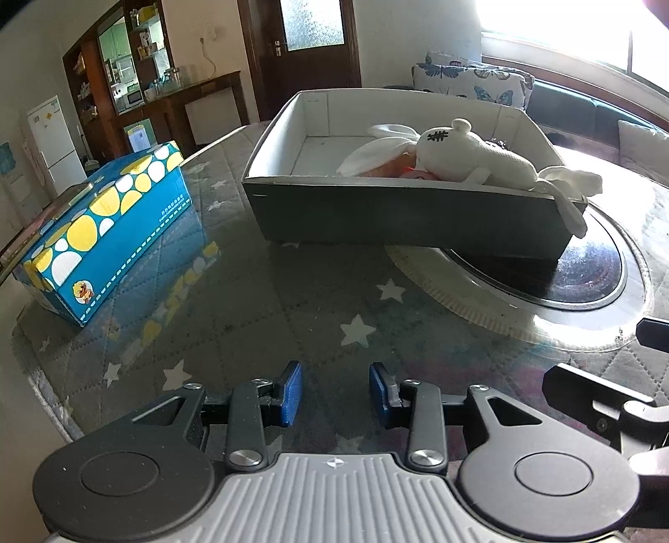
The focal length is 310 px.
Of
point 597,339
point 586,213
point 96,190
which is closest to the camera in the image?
point 597,339

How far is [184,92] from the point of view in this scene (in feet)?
4.991

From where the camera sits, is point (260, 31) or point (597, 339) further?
point (260, 31)

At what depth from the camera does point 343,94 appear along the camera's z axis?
30.7 cm

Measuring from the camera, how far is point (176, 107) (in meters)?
1.519

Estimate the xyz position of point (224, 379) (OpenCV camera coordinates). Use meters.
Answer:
(-0.072, 0.056, 0.183)

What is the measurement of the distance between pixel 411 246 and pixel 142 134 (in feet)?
15.102

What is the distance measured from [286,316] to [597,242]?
1.078ft

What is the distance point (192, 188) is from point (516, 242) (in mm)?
423

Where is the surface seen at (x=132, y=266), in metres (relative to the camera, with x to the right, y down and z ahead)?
(-0.227, -0.027, 0.289)

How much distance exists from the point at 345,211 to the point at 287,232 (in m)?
0.056

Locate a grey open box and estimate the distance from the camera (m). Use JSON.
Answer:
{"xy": [402, 216], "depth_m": 0.221}

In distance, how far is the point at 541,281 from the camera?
0.218 m

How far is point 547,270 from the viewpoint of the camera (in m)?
0.227

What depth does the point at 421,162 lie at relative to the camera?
0.238 metres

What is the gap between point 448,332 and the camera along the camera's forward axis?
192mm

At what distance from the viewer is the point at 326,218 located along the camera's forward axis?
232 millimetres

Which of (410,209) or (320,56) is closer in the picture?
(410,209)

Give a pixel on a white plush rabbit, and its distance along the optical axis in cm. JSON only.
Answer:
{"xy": [473, 156], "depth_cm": 20.7}
